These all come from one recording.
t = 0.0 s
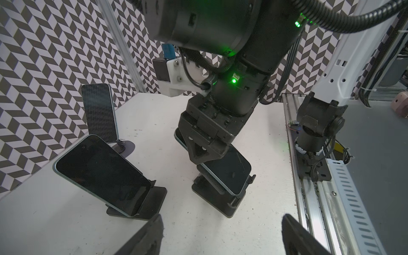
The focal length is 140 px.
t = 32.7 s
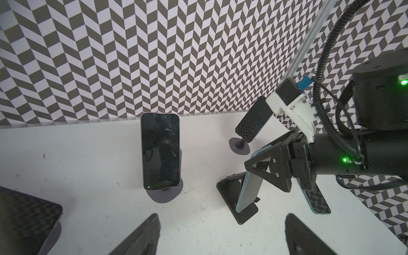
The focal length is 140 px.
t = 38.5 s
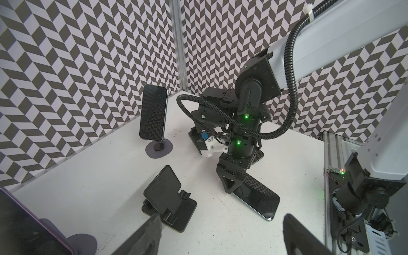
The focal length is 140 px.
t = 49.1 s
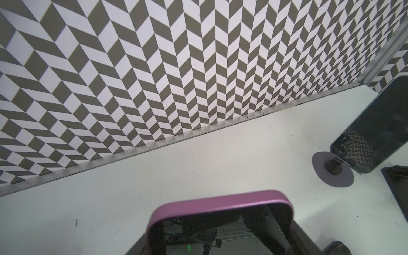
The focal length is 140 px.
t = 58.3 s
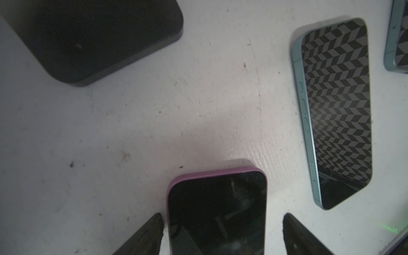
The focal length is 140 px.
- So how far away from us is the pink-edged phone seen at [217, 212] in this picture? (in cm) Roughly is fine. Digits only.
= 10
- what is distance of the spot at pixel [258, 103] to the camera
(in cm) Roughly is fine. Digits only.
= 11
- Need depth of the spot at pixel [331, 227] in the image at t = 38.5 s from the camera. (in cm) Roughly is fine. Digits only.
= 34
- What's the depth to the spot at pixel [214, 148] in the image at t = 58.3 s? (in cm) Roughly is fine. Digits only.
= 10
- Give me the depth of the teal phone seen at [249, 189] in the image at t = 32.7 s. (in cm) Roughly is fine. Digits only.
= 30
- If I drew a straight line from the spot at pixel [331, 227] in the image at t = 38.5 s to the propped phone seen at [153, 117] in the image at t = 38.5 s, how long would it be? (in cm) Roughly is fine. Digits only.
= 53
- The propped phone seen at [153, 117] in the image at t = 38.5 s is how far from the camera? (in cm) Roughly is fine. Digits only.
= 41
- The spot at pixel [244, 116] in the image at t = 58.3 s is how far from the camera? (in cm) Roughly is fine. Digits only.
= 11
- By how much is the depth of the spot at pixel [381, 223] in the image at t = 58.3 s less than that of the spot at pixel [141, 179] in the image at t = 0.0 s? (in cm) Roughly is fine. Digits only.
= 12
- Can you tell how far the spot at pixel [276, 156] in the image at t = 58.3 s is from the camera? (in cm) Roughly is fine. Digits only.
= 12
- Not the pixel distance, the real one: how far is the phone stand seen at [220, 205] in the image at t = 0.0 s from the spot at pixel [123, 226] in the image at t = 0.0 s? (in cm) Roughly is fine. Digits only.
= 21
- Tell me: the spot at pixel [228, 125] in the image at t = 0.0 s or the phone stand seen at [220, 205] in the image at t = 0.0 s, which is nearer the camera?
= spot at pixel [228, 125] in the image at t = 0.0 s
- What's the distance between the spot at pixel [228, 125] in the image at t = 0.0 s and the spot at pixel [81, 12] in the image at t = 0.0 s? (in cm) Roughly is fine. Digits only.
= 71
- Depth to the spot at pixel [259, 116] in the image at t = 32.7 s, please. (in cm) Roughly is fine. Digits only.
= 47
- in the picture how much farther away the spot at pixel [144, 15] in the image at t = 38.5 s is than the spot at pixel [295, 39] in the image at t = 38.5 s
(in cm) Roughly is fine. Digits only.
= 34
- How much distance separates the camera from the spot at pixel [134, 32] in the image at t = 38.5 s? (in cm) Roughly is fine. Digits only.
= 50
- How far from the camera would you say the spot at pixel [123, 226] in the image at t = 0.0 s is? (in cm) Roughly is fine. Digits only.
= 29
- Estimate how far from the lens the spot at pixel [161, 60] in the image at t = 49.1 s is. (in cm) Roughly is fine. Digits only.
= 25
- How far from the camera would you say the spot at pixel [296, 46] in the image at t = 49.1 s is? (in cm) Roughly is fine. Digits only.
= 33
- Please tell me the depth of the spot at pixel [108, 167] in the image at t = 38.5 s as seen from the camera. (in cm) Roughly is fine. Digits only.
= 42
